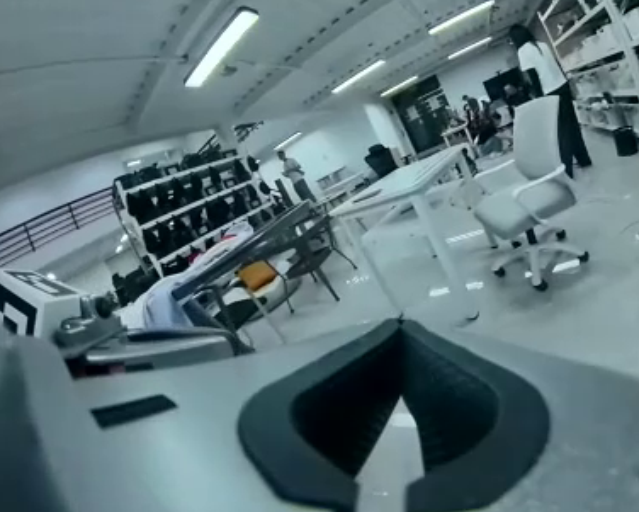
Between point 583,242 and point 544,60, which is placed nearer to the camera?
point 583,242

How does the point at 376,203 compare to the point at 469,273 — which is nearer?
the point at 376,203

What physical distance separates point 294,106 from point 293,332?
155.63 inches

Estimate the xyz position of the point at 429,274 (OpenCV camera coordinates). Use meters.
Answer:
(0.809, 0.167, 1.833)

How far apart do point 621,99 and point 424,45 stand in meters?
3.478

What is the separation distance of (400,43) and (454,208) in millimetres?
3358

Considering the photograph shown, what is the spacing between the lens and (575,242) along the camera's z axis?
104.3 cm

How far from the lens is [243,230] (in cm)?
83.3

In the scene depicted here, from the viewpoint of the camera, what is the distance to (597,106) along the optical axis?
1.455m

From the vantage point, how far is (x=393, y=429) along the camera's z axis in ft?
3.257

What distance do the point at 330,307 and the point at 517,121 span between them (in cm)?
203.6

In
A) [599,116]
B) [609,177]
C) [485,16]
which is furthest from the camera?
[485,16]

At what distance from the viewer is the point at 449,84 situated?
3491 mm

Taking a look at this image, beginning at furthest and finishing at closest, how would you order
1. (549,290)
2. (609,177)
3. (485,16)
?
(485,16) → (609,177) → (549,290)

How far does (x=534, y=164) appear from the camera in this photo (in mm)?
954

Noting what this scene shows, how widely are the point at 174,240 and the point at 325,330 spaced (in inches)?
87.02

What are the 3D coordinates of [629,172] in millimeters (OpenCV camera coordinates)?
(2440, -521, 1002)

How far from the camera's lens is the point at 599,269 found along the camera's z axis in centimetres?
80.3

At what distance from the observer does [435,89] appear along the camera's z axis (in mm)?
3630

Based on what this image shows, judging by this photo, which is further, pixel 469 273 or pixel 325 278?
pixel 325 278

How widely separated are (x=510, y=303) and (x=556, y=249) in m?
0.408

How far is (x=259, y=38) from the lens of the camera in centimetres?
255.2

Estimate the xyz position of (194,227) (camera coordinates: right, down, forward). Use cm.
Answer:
(-160.8, -31.3, 333.4)
